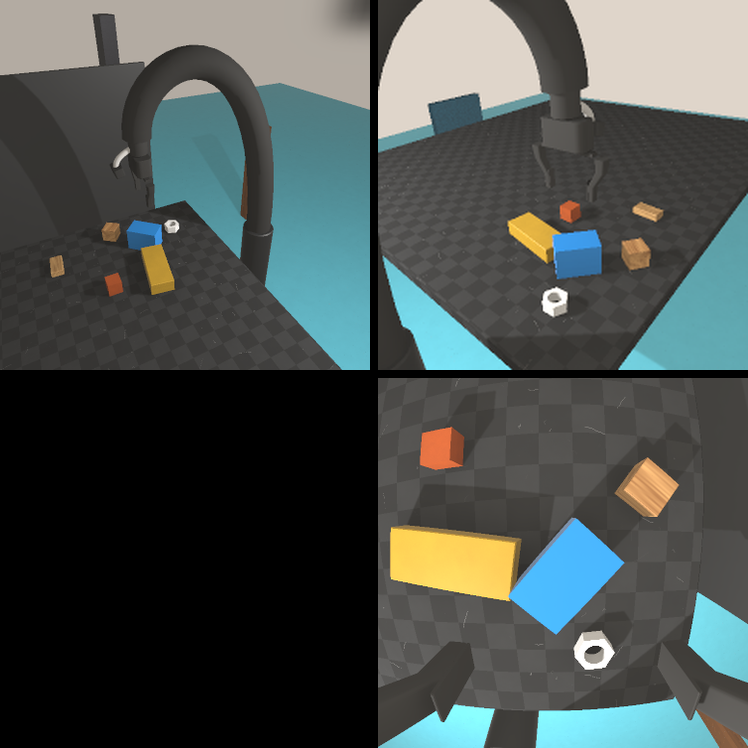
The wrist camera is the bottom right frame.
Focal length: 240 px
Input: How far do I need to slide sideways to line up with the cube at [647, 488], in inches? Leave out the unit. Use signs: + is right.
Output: 2.9
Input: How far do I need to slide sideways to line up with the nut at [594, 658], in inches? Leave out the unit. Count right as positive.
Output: 1.4
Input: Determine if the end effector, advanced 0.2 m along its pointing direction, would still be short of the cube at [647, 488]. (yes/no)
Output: No
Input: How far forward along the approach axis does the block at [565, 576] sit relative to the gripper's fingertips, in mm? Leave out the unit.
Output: 101
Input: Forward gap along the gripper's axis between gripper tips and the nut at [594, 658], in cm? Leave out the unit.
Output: 15.7
